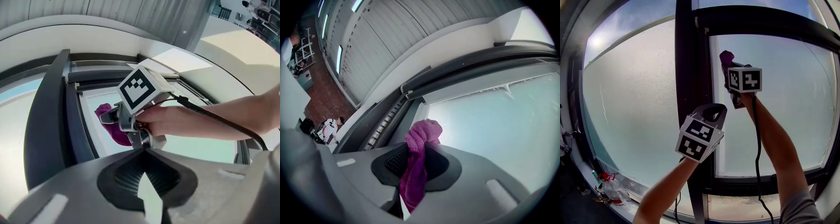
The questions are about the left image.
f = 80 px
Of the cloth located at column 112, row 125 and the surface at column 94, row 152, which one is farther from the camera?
The cloth located at column 112, row 125
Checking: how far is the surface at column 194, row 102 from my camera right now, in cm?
63.5 cm
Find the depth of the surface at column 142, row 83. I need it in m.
0.125 m
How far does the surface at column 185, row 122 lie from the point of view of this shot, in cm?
12.9 cm
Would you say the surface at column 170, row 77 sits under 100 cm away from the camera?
Yes
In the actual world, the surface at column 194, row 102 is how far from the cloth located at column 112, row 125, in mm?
707 mm
